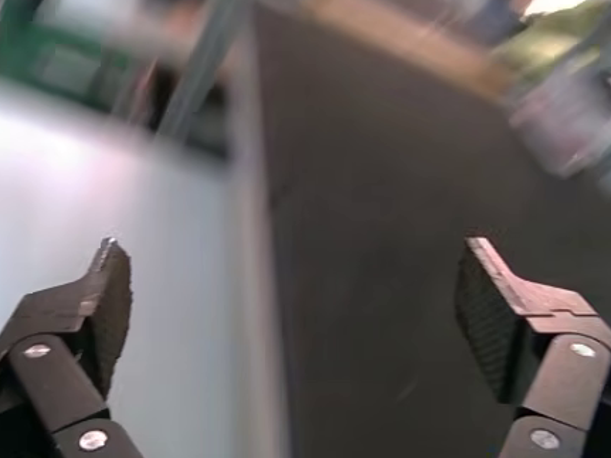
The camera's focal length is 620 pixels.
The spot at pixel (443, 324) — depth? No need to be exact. 0.50 meters.
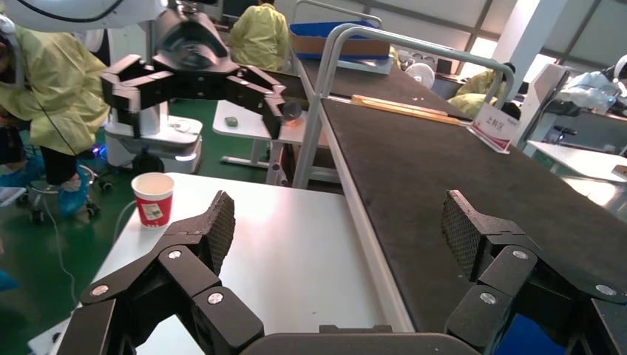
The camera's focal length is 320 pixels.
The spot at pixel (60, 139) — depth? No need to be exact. 1.45 meters.
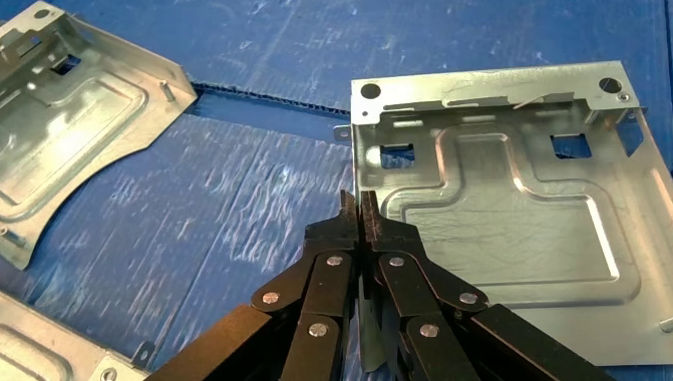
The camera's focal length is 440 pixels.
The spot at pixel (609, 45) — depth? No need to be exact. 0.22 meters.
